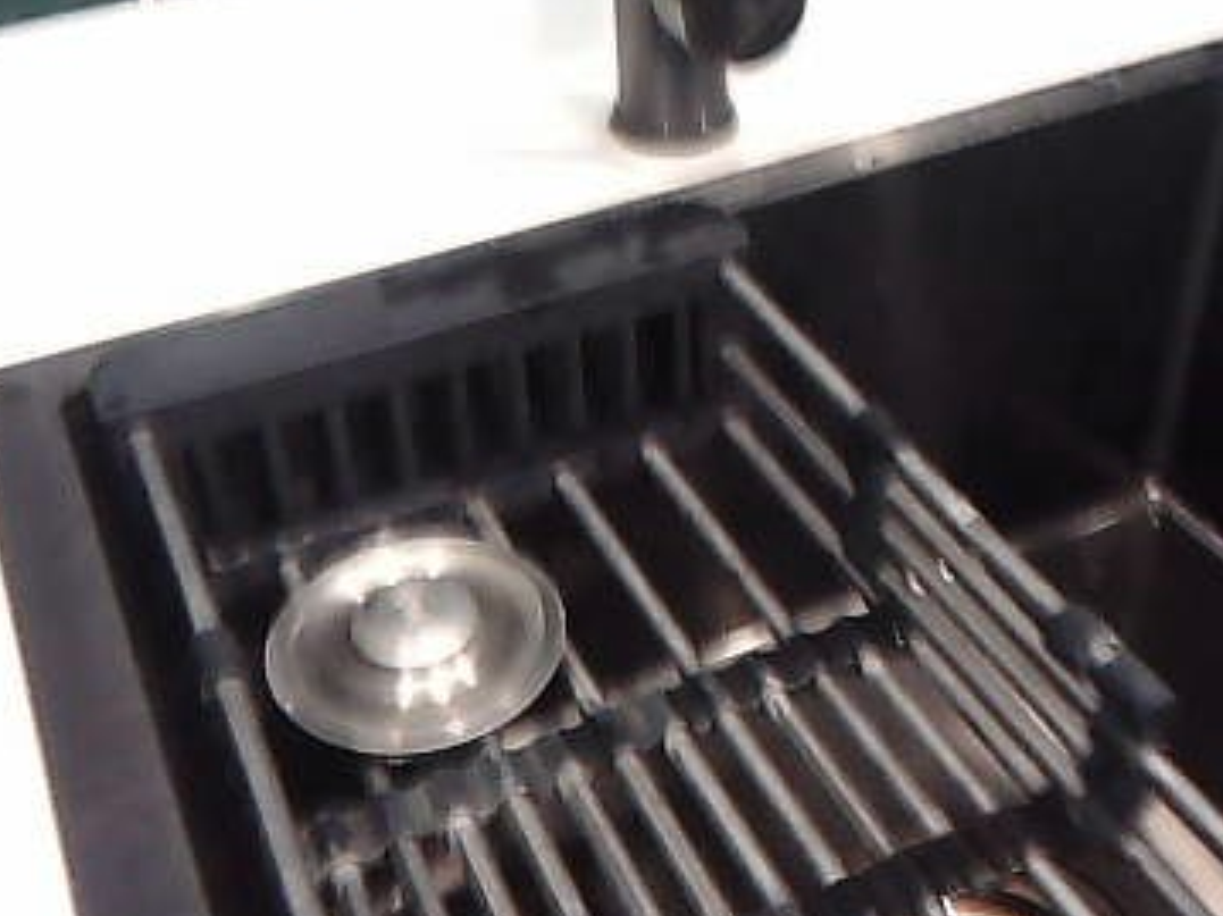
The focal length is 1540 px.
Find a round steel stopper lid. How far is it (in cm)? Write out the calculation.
Pixel: (413, 641)
Edge pixels: (267, 645), (560, 645)
Apparent size = 560 - 267 = 293 px
Real size: about 8.5 cm
Distance = focal length * real size / apparent size = 1540 * 8.5 / 293 = 44.7 cm
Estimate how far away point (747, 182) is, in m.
0.541
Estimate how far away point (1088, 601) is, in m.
0.657
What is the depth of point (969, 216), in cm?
57.7
